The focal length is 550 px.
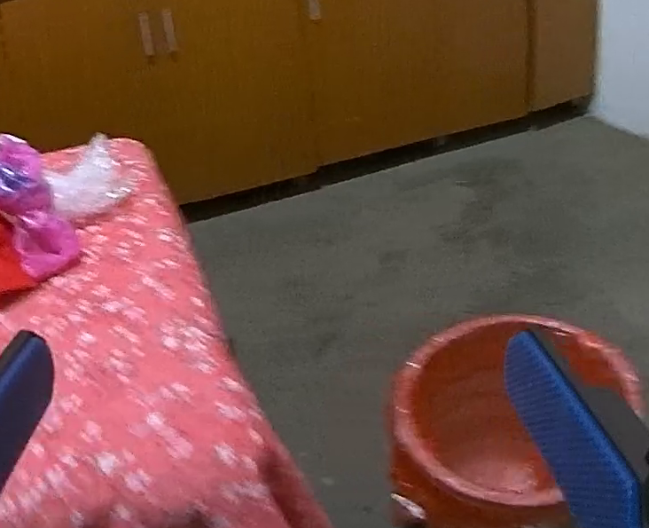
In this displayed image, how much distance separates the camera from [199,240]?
144.7 centimetres

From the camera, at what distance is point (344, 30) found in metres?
1.385

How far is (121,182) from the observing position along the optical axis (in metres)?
0.506

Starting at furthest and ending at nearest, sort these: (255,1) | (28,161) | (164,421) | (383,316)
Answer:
1. (255,1)
2. (383,316)
3. (28,161)
4. (164,421)

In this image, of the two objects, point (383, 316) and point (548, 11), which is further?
point (548, 11)

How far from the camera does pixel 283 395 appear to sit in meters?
0.986

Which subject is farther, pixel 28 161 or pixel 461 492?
pixel 461 492

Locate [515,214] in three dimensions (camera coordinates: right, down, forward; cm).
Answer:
(51.7, -12.2, 140.6)

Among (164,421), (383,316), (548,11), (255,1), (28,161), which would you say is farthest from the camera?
(548,11)

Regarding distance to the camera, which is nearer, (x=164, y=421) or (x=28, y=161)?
(x=164, y=421)

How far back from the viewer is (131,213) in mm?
513

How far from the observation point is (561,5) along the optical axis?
161.0 centimetres

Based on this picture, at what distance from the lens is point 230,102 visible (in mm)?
1368

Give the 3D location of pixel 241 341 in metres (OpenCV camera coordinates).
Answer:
(-0.169, 0.161, 1.113)

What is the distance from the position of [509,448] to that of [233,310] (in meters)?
0.682

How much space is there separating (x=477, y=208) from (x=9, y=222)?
1.240 metres

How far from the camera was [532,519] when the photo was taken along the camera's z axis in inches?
19.75

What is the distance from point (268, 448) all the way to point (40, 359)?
21.7 centimetres

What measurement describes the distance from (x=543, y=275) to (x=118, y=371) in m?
1.064

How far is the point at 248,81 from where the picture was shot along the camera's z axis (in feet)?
4.450

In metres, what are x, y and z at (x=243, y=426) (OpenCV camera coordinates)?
(-0.045, 0.095, 0.304)

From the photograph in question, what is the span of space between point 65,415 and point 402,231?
1.165 m

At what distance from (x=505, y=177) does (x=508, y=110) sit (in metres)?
0.322
